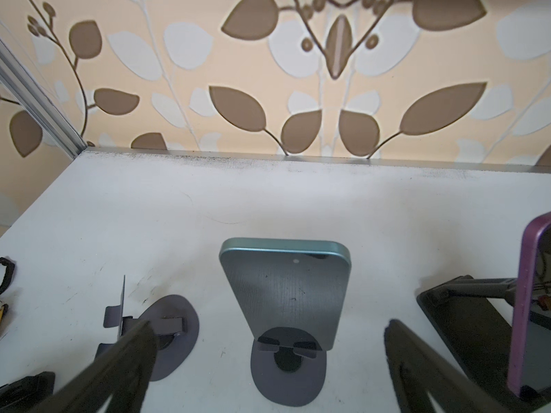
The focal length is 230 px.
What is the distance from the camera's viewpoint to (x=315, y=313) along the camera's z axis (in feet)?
0.531

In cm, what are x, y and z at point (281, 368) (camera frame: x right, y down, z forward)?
(0.6, 16.3, 25.3)

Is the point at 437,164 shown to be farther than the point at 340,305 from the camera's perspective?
Yes

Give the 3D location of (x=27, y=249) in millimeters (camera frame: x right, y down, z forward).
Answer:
(-408, 66, 373)

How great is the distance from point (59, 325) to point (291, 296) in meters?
0.341

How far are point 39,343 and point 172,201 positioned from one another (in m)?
0.236

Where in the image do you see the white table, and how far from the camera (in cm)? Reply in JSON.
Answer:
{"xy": [182, 214], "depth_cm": 39.2}

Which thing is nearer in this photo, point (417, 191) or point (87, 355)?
point (87, 355)

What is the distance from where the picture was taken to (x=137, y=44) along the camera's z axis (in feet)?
1.195

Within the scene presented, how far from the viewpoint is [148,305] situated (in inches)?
12.06

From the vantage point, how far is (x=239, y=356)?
26.6 cm

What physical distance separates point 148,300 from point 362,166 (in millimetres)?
394

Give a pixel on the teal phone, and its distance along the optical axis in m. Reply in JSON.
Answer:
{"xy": [286, 286], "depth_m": 0.140}

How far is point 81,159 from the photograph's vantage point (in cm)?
50.3

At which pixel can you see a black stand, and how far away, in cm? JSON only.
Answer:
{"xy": [461, 322], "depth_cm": 26.2}

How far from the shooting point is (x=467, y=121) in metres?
0.377

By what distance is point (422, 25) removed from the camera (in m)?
0.295

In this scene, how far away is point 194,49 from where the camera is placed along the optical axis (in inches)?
14.00

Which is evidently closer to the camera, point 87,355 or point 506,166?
point 87,355

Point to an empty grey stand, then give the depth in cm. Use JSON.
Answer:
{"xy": [168, 322], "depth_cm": 26.9}

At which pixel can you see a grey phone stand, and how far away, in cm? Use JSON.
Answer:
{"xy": [286, 379], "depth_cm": 24.9}

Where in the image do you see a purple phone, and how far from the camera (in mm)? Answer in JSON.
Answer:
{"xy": [533, 304], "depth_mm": 160}

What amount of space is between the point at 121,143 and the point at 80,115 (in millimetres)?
91
